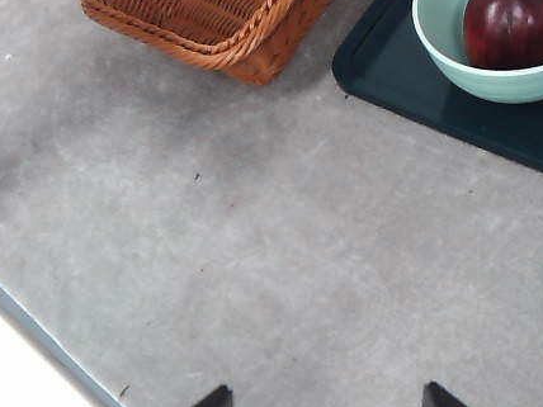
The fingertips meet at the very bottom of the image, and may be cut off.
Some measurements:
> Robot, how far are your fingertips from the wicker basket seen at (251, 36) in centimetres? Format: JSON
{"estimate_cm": 30.2}
